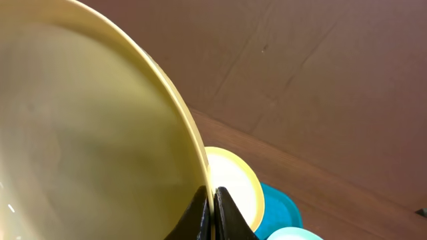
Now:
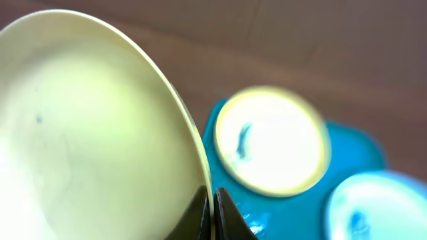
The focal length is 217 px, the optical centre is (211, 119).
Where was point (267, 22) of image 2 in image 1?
[229, 92]
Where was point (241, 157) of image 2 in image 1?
hidden
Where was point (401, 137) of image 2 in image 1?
[321, 199]
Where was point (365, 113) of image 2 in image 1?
[297, 176]
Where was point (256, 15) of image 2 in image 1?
[222, 85]
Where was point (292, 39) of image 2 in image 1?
[247, 109]
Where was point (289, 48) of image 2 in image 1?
[243, 115]
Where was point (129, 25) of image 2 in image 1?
hidden
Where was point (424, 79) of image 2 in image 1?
[335, 155]
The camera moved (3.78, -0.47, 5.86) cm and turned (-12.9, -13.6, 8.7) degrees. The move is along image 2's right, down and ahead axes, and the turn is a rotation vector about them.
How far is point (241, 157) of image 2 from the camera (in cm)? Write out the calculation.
Same point in image 1: hidden, so can't triangulate
Depth by eye: about 34.7 cm
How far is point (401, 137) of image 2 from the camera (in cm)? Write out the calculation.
Same point in image 1: (321, 199)
Lens distortion: small
Without the rotation = (321, 199) rotated by (12.9, 13.6, -8.7) degrees = (397, 132)
Disparity in y = 132 - 137 = -5 px, too small to triangulate
Depth by eye: about 44.3 cm
